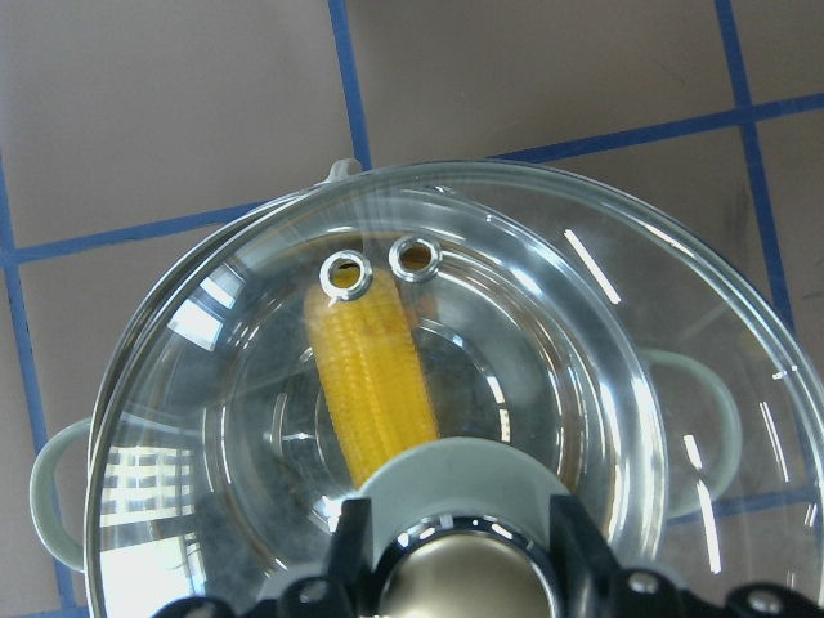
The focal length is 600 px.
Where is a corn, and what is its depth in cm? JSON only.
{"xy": [370, 372], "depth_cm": 26.1}
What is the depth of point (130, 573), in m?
0.207
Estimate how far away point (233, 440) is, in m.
0.249
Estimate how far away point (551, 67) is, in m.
0.379
